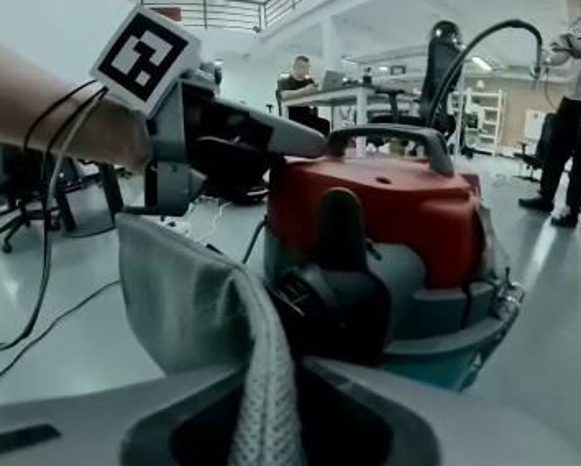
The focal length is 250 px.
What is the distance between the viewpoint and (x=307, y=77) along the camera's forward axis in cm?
262.1

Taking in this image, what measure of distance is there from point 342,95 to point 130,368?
2132 millimetres

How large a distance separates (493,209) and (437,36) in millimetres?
1217

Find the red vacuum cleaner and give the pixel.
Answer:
(383, 220)

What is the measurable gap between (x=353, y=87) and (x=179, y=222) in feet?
5.076

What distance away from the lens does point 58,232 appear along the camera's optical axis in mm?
1314

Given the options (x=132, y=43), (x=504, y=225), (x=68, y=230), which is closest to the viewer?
(x=132, y=43)

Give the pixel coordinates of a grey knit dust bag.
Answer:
[242, 358]

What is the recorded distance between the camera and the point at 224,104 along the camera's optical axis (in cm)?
18.6

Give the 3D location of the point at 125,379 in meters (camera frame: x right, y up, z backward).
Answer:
(-0.389, -0.347, -0.467)

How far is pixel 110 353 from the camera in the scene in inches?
20.85

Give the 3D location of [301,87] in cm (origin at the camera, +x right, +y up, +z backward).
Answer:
(13.0, 170.6, -267.0)

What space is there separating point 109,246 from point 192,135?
4.102 ft

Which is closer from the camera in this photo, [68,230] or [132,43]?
[132,43]

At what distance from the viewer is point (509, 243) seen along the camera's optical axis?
0.953m

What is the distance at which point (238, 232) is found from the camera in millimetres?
1176

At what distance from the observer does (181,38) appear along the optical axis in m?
0.145

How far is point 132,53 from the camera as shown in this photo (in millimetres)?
140
